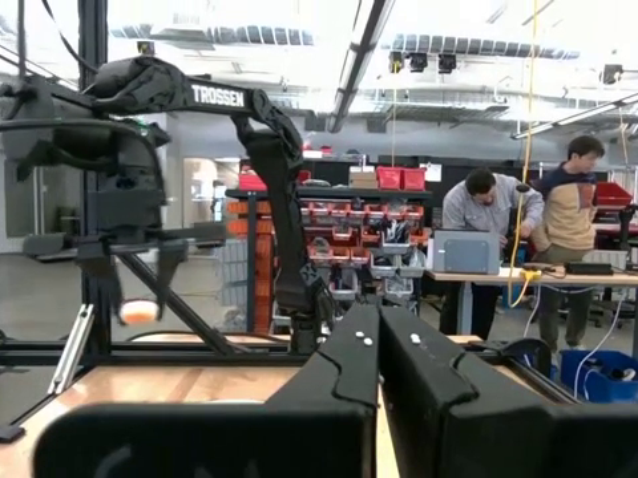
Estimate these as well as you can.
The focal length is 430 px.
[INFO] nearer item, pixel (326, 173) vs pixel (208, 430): pixel (208, 430)
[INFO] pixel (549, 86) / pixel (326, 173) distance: 308 cm
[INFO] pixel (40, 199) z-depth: 449 cm
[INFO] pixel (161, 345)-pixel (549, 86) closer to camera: pixel (161, 345)
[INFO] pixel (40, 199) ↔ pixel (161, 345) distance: 456 cm
